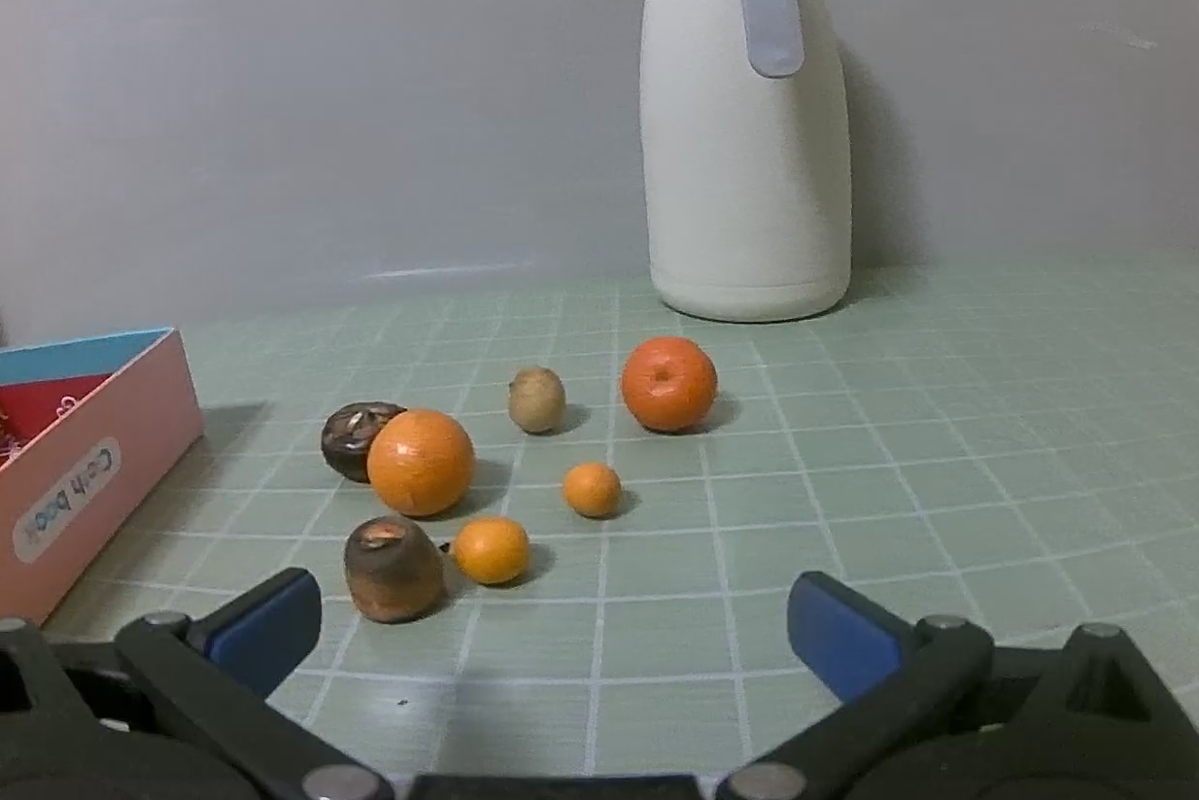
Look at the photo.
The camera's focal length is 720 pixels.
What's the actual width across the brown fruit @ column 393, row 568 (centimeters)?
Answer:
around 2.9 centimeters
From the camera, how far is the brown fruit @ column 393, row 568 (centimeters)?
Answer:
around 19.2 centimeters
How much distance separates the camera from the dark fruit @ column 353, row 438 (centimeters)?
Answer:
around 27.0 centimeters
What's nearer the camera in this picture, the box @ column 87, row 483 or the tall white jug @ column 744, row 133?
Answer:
the box
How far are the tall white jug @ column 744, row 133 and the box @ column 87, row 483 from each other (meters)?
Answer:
around 0.343 meters
